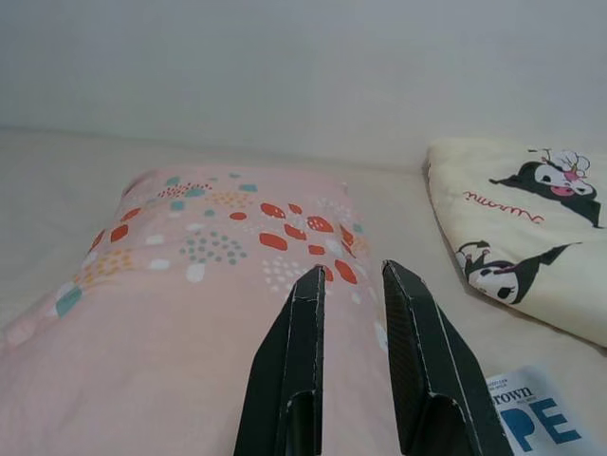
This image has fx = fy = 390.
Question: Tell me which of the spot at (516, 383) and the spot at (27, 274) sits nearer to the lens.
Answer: the spot at (516, 383)

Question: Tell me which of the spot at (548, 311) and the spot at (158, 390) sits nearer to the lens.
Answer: the spot at (158, 390)

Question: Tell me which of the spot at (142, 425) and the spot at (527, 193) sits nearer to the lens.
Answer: the spot at (142, 425)

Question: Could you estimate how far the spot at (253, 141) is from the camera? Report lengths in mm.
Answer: 854 millimeters

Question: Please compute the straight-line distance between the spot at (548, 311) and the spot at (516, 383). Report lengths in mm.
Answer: 155 millimeters

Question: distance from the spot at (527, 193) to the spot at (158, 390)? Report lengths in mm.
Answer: 738 millimeters

